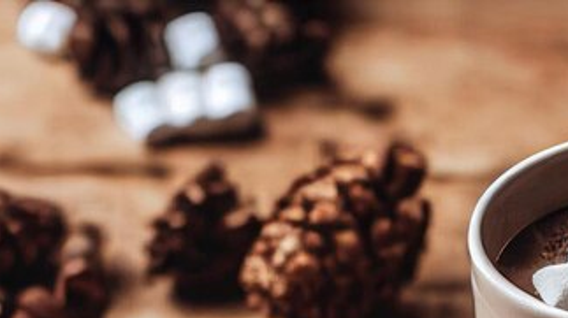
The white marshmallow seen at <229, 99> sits 66.4 centimeters from the camera.
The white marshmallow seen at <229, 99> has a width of 1.6 centimeters.
